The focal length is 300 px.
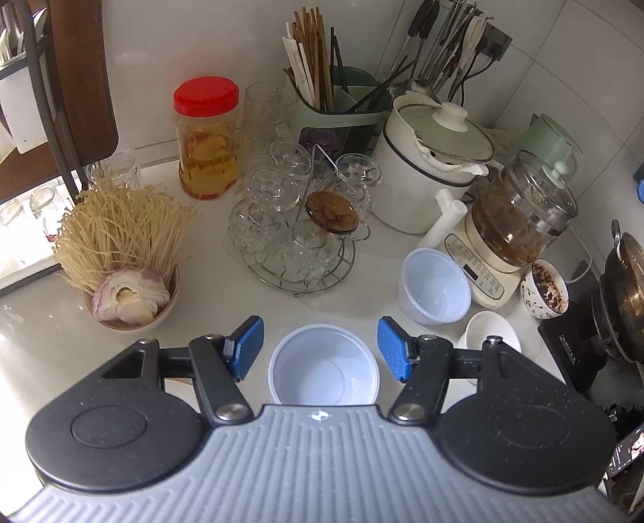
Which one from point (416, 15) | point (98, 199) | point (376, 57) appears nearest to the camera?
point (98, 199)

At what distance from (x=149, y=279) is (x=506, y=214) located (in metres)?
0.491

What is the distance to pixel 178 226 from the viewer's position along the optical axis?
0.987 feet

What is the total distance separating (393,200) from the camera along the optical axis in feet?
1.523

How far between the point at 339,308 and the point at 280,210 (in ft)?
0.535

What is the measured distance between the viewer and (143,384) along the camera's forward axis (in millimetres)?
63

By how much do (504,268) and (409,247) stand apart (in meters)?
0.182

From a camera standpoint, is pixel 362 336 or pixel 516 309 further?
pixel 516 309

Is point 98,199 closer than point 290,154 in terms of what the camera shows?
Yes

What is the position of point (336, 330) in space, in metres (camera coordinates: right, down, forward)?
(0.017, 0.087, 0.331)

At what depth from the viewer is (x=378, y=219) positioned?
1.681 feet

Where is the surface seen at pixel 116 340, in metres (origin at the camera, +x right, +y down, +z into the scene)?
(-0.248, 0.107, 0.294)

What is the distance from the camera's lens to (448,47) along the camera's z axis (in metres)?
0.400

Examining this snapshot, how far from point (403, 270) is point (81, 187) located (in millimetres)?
468

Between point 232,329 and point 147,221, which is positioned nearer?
point 147,221

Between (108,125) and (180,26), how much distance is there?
0.164m

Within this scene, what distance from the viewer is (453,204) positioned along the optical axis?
1.252 feet

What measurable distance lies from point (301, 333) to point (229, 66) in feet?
1.276

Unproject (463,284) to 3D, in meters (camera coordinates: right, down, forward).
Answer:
(0.215, 0.048, 0.421)

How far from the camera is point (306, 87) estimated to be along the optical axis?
1.230 feet

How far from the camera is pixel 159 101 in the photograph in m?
0.364

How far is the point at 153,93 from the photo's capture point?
0.348 meters

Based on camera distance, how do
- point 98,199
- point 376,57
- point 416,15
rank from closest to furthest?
1. point 98,199
2. point 416,15
3. point 376,57
